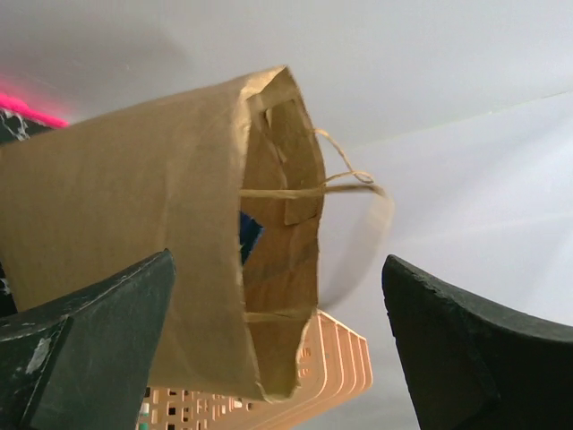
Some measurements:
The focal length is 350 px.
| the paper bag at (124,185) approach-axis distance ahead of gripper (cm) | 9 |
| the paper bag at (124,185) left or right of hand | left |
